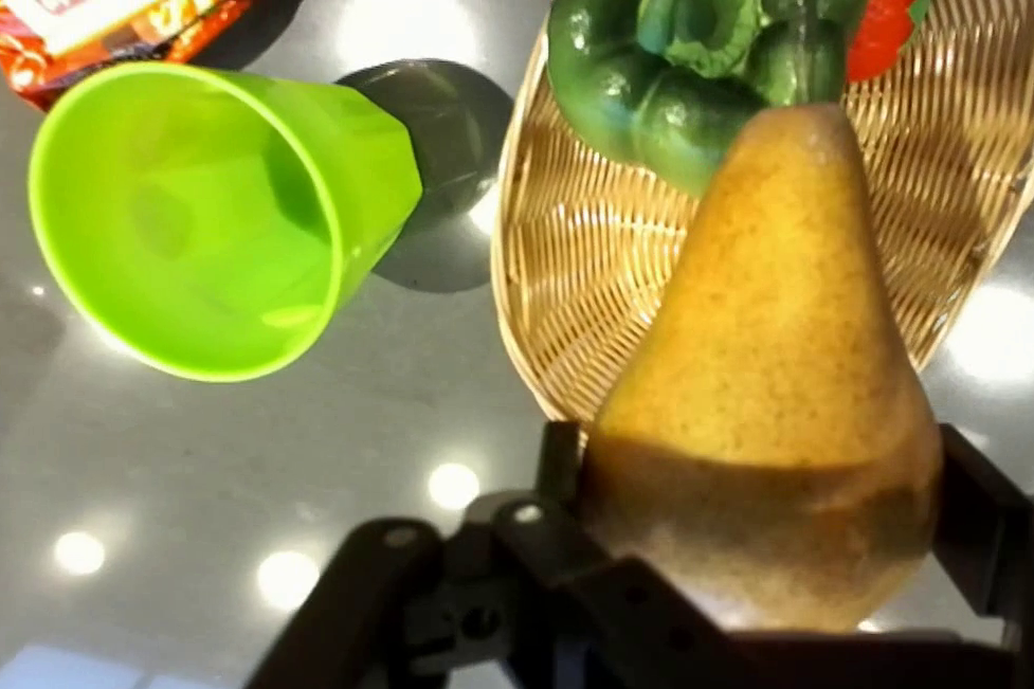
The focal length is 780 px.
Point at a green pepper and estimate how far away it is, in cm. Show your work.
Location: (667, 67)
Opposite edges: (555, 98), (838, 98)
Span in the image = 838 - 555 = 283 px
Physical span: about 7.0 cm
Distance = focal length * physical span / span in the image = 780 * 7.0 / 283 = 19.3 cm
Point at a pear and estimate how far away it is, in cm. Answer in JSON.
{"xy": [761, 474], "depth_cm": 12.7}
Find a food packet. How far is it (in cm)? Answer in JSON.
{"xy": [55, 40], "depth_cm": 27.6}
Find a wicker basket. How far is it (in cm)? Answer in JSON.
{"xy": [959, 120], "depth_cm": 26.8}
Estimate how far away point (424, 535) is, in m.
0.113
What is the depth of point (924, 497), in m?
0.136
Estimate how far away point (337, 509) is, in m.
0.385
